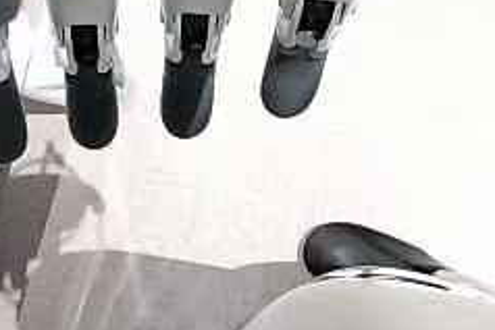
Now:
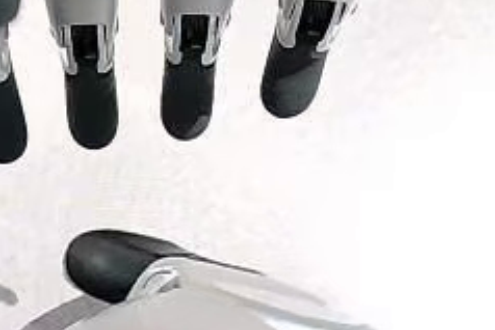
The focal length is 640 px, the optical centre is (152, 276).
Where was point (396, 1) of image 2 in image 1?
out of view
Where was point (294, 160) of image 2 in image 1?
out of view
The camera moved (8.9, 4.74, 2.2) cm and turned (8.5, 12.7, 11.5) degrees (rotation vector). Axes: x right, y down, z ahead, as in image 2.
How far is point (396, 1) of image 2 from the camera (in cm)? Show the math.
In image 1: out of view, so can't triangulate
Depth ≈ 56.0 cm
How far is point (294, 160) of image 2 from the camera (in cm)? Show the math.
In image 1: out of view, so can't triangulate
Depth ≈ 56.9 cm
